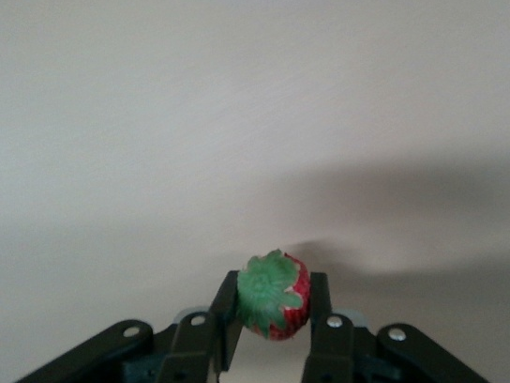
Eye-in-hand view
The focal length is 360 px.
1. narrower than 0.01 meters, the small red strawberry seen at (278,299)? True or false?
false
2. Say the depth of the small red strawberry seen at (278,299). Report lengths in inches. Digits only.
5.3
